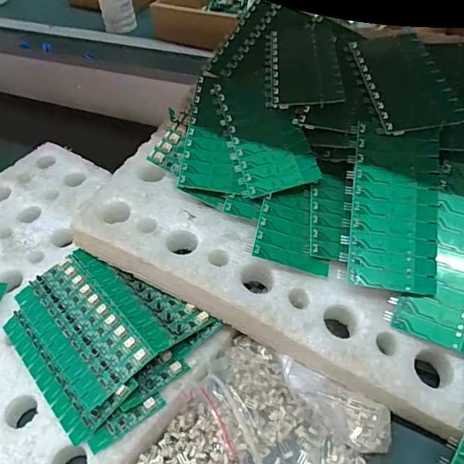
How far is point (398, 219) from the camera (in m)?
0.348
